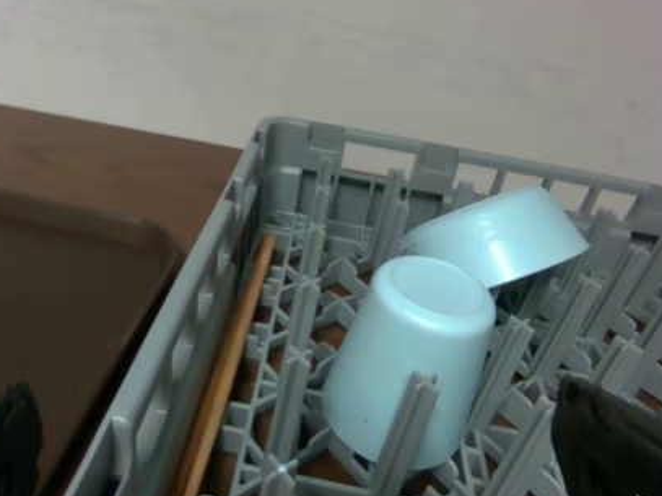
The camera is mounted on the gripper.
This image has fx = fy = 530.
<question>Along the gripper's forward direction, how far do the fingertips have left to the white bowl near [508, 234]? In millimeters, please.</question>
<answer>around 202 mm</answer>
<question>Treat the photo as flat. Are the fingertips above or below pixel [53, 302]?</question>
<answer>below</answer>
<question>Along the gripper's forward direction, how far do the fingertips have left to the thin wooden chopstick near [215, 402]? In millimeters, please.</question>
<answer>around 142 mm</answer>
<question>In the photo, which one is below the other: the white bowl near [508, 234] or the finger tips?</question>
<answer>the finger tips</answer>
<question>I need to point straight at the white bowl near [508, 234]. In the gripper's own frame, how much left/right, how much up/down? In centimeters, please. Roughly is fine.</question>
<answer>13 cm right, 6 cm down</answer>
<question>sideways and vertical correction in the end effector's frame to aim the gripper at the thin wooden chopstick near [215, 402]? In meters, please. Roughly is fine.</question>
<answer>0.04 m left, 0.12 m down</answer>
